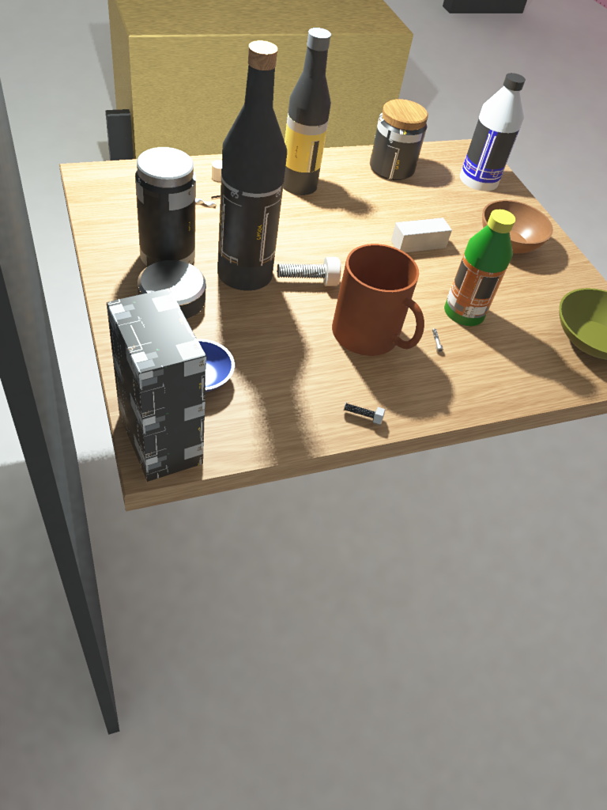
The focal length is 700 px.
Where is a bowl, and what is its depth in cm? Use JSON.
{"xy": [524, 225], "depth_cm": 109.6}
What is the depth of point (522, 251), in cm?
104.0
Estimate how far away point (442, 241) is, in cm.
104.4
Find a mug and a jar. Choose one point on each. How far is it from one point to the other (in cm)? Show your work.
Mug: at (375, 309), depth: about 83.1 cm
Jar: at (166, 206), depth: about 85.6 cm
Gap across the image: about 28.3 cm
Depth gap = 85.6 - 83.1 = 2.5 cm
Total distance = sqrt(gap across the image^2 + depth gap^2) = sqrt(28.3^2 + 2.5^2) = 28.4 cm
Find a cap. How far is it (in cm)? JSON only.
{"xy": [216, 170], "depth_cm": 107.8}
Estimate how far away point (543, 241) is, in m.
1.030
